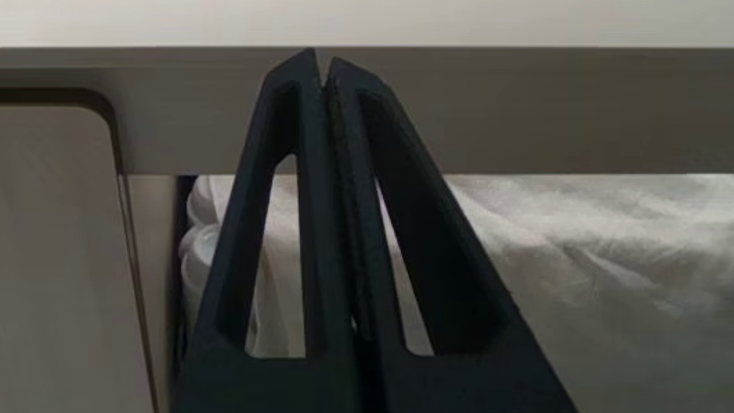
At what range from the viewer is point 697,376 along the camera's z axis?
34.35 inches

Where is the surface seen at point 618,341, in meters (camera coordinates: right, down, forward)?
(0.219, 0.118, 0.853)

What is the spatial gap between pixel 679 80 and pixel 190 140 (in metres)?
0.272

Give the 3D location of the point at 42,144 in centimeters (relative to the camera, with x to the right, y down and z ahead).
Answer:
(-18.4, -3.5, 48.8)

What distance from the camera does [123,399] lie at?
0.696 metres

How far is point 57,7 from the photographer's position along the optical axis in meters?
0.476

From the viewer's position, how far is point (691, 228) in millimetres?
840

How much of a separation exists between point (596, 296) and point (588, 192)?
0.092 meters

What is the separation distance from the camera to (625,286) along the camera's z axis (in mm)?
834

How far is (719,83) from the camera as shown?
512 mm

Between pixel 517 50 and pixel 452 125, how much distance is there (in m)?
0.058

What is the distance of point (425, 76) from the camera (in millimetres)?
490

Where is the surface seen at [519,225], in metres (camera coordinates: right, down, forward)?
(0.131, 0.015, 0.829)

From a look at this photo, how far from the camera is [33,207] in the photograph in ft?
1.728

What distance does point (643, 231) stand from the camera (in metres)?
0.836
